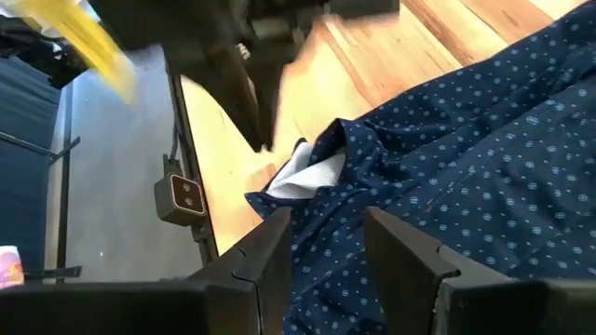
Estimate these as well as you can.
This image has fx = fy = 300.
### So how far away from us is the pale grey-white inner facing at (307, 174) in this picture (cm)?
About 28.1 centimeters from the camera.

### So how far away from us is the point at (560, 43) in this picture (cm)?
About 24.9 centimeters from the camera.

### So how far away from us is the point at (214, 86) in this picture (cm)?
About 18.0 centimeters from the camera.

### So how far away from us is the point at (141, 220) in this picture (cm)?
About 159.2 centimeters from the camera.

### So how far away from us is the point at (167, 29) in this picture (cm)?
About 11.4 centimeters from the camera.

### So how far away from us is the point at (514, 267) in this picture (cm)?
About 20.4 centimeters from the camera.

